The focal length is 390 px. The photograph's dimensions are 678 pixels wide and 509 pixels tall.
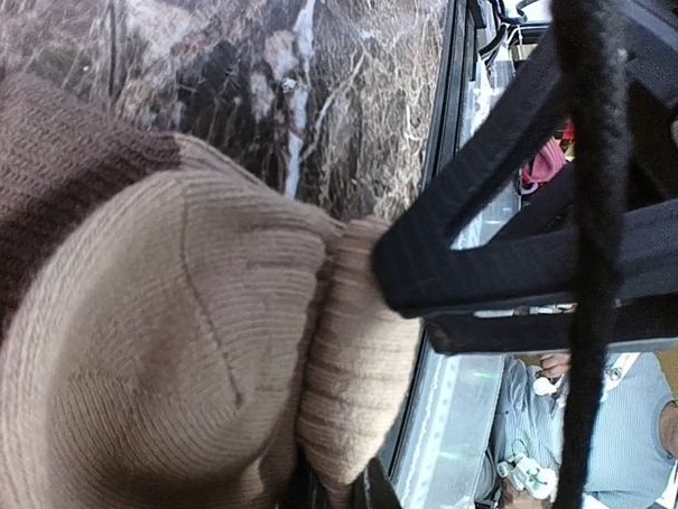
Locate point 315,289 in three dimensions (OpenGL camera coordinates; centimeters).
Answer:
(-0.5, -0.7, -7.6)

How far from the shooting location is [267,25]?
0.251 feet

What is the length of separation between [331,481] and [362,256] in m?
0.049

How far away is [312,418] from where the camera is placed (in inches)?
2.96

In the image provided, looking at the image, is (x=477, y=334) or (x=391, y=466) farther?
(x=391, y=466)

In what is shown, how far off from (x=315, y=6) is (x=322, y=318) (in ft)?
0.273

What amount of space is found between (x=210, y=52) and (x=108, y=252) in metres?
0.045

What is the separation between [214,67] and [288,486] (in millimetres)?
85

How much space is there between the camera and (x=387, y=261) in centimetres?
7.4

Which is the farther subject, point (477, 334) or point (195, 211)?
point (477, 334)

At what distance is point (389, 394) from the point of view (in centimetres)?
8.1

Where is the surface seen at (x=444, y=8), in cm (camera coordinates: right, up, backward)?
(6.9, 16.0, -21.0)

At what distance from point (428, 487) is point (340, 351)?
20.7 centimetres

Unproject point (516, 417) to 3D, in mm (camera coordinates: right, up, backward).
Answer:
(425, -386, -798)

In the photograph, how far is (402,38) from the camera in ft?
0.482

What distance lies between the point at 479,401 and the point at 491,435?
532 millimetres

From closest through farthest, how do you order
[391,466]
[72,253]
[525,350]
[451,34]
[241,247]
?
[72,253] → [241,247] → [525,350] → [391,466] → [451,34]

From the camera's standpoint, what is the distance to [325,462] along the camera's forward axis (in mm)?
73

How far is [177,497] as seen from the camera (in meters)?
0.050

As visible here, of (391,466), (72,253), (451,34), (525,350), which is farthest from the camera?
(451,34)

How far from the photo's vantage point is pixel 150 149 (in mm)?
49

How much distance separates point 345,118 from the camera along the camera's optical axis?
0.359 ft

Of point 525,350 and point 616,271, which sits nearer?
point 616,271
